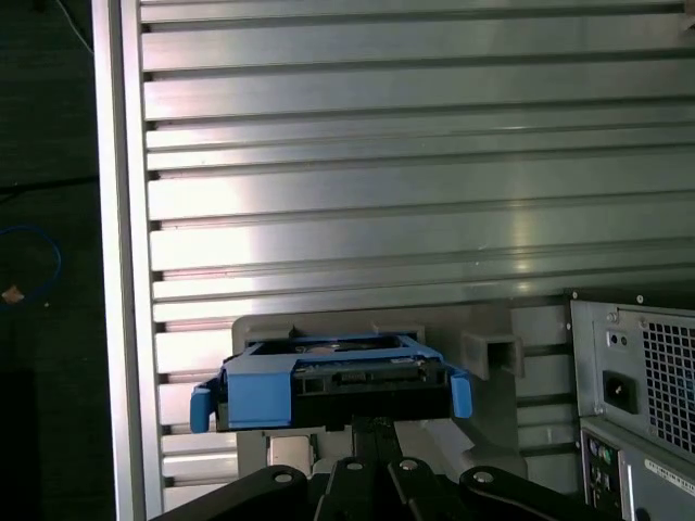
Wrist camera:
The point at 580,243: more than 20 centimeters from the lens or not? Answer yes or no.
yes
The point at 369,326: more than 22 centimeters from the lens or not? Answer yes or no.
yes
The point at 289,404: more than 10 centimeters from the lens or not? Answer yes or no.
yes
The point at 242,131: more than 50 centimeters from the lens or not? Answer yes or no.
no
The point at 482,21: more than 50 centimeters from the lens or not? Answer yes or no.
no
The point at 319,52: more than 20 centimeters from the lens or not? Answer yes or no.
yes
